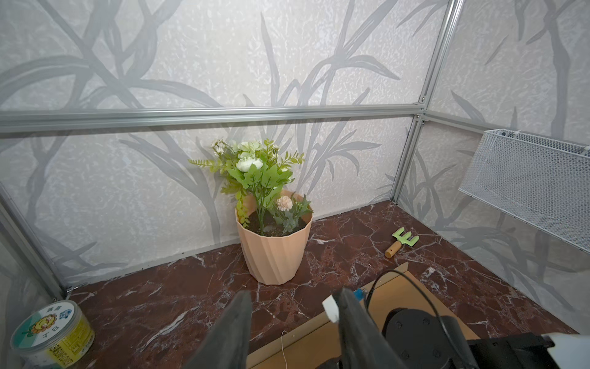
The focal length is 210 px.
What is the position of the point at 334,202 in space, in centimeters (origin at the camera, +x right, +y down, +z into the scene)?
(17.3, 7.6, 86.9)

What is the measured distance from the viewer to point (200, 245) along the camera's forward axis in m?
0.672

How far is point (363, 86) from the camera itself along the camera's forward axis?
2.272 ft

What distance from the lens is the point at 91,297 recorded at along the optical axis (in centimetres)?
50.2

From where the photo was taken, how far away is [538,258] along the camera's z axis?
1.967 ft

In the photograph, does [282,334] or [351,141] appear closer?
[282,334]

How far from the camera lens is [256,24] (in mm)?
487

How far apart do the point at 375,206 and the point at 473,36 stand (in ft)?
2.066

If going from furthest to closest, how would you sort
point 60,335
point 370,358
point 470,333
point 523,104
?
point 523,104 > point 470,333 > point 60,335 > point 370,358

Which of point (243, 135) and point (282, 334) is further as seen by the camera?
point (243, 135)

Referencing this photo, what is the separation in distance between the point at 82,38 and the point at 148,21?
4.56 inches

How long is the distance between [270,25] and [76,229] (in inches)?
26.07

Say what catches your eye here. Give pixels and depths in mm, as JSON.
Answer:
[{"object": "flower pot", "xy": [274, 252], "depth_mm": 472}, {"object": "small tub", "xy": [53, 331], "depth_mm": 361}]

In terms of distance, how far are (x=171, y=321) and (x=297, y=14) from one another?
0.748 metres

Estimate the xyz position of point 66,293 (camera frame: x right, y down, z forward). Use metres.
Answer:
(-0.578, 0.262, 0.523)

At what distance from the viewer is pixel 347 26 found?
581 millimetres

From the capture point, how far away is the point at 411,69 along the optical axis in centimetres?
74.2

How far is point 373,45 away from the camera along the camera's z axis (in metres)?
0.640
